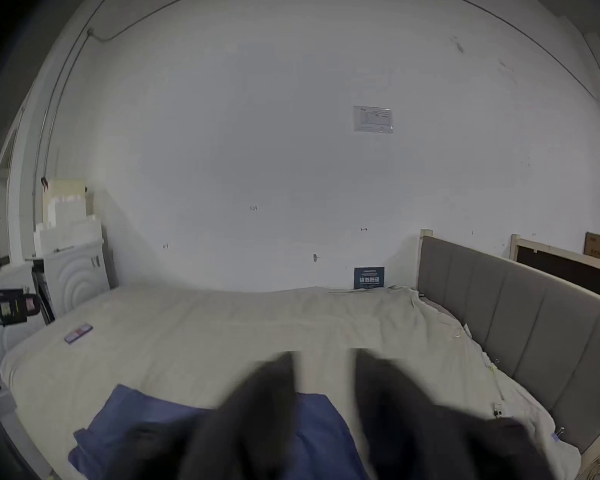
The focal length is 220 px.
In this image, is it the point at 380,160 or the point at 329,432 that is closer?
the point at 329,432

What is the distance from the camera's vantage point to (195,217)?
125.1 cm

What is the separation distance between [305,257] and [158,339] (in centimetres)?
84.7

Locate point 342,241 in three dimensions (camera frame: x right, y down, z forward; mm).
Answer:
(238, 6, 1195)

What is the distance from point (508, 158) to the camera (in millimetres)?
994

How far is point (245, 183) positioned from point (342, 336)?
3.094 ft

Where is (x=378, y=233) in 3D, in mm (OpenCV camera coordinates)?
(442, -40, 1171)

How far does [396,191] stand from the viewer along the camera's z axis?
1.131m

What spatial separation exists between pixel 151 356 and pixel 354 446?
66.8cm

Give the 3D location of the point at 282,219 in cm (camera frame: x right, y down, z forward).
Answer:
(-9.7, -11.4, 120.9)

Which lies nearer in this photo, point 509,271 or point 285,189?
point 509,271

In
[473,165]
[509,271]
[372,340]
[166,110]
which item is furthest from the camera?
[166,110]

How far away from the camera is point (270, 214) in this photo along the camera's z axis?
121.0 centimetres

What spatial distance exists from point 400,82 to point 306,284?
138.3 cm

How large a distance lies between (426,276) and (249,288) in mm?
996

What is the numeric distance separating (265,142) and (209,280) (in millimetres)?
883

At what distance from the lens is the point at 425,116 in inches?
41.19

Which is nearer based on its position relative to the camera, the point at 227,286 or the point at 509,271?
the point at 509,271

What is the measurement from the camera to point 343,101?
108.5 cm

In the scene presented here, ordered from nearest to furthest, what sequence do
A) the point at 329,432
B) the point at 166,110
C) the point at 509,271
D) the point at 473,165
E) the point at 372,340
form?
1. the point at 329,432
2. the point at 509,271
3. the point at 372,340
4. the point at 473,165
5. the point at 166,110

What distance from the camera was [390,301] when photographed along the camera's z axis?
934 millimetres

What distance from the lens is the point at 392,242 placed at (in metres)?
1.169

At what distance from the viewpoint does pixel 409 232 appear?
1.153 metres
